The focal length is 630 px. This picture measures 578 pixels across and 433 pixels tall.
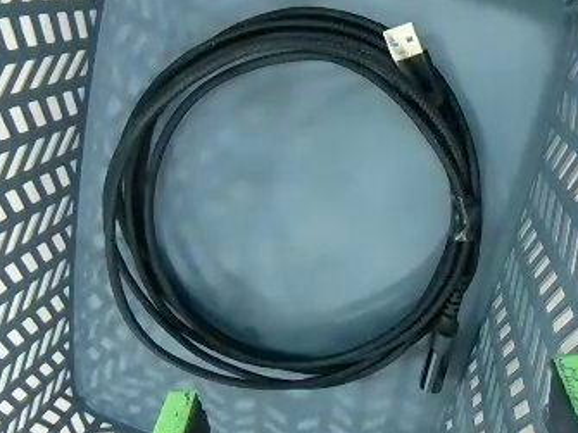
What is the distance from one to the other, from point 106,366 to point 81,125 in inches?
5.38

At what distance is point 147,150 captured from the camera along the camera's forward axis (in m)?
0.276

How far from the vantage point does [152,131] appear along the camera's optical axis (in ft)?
0.894

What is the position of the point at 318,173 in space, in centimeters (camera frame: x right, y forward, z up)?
(1.3, 26.9, 1.9)

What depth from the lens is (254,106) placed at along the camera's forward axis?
0.265 meters

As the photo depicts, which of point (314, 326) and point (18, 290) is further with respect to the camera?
point (314, 326)

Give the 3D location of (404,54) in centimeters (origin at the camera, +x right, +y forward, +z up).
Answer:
(4.3, 22.9, 6.2)

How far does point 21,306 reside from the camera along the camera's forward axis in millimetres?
275

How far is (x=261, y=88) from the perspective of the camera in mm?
262

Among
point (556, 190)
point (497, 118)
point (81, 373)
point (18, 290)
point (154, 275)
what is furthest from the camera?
point (81, 373)

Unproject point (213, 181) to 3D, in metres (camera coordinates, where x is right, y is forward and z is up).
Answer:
(-0.035, 0.282, 0.015)

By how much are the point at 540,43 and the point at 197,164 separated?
0.517 ft

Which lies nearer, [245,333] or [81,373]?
[245,333]

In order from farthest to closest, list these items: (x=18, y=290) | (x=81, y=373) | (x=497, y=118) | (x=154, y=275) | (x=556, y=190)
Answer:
(x=81, y=373) → (x=154, y=275) → (x=18, y=290) → (x=497, y=118) → (x=556, y=190)

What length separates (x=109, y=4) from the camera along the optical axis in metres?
0.263

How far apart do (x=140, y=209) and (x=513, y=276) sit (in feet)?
0.550

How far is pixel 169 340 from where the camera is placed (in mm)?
318

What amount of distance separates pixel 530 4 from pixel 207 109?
14.3 cm

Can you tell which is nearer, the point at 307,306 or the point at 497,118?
the point at 497,118

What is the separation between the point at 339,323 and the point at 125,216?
0.112 m

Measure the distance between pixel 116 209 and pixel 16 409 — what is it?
0.118 meters

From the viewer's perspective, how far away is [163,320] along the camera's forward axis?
0.985ft

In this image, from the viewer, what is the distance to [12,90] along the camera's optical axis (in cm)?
22.3
